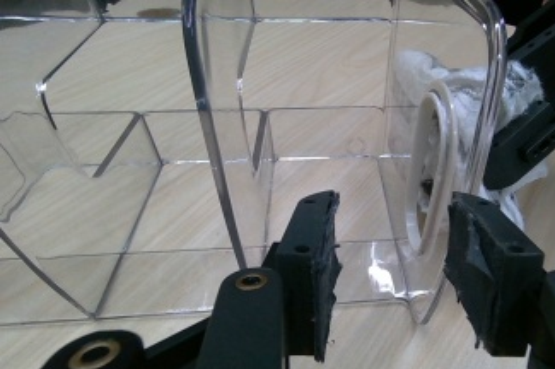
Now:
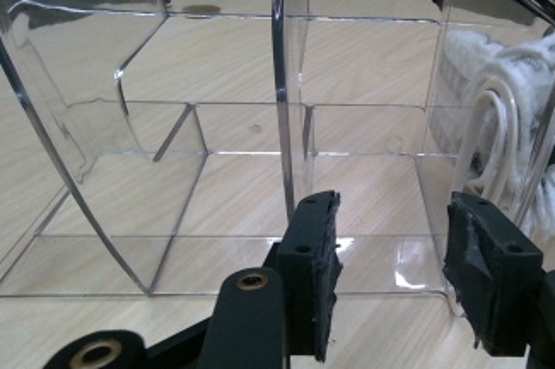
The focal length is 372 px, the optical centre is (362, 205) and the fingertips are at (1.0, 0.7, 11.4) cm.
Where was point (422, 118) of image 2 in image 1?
[382, 119]
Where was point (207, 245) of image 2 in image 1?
[160, 260]
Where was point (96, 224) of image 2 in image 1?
[17, 250]
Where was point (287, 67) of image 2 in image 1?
[209, 75]
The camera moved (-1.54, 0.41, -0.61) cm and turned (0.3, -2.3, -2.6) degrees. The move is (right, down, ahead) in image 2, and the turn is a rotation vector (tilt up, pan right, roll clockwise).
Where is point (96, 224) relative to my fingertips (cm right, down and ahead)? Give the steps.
In image 1: (17, 250)
Lens distortion: small
Without the rotation = (17, 250) rotated by (-0.3, 2.3, 2.6) degrees = (42, 236)
Disparity in x = 42 - 96 = -54 px
Pixels from centre = 42 - 362 = -320 px
Depth = (focal length * move right - pixels from centre * move ahead) / disparity = (372 * (-1.54) - (-320) * (-0.61)) / (-54) = (-572.88 - 195.2) / (-54) = -768.08 / (-54) = 14.2 cm
Right of the camera = (x - centre x) * depth / focal length = (96 - 362) * 14.2 / 372 = -10.2 cm
Down from the camera = (y - centre y) * depth / focal length = (224 - 205) * 14.2 / 372 = 0.7 cm
Offset = (right, down, depth) - fingertips = (-10.2, 0.7, 14.2) - (1.0, 0.7, 11.4) = (-11.2, 0.0, 2.8) cm
If I closed now, would that point be between the fingertips? no
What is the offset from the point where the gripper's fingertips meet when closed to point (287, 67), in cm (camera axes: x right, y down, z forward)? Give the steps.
In image 1: (209, 75)
Lens distortion: small
Without the rotation = (209, 75) rotated by (-0.3, 2.3, 2.6) degrees = (232, 73)
Disparity in x = 232 - 287 = -55 px
Pixels from centre = 232 - 362 = -130 px
Depth = (focal length * move right - pixels from centre * move ahead) / disparity = (372 * (-1.54) - (-130) * (-0.61)) / (-55) = (-572.88 - 79.3) / (-55) = -652.18 / (-55) = 11.9 cm
Right of the camera = (x - centre x) * depth / focal length = (287 - 362) * 11.9 / 372 = -2.4 cm
Down from the camera = (y - centre y) * depth / focal length = (67 - 205) * 11.9 / 372 = -4.4 cm
Offset = (right, down, depth) - fingertips = (-2.4, -4.4, 11.9) - (1.0, 0.7, 11.4) = (-3.4, -5.1, 0.5) cm
If I closed now, would that point be between the fingertips? no
